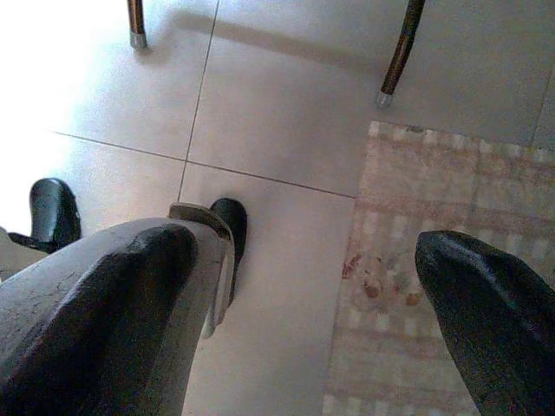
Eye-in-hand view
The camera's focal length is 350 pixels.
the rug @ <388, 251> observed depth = 63 cm.
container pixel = Not in this picture.
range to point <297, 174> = 61 cm.
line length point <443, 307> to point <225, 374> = 62 cm.
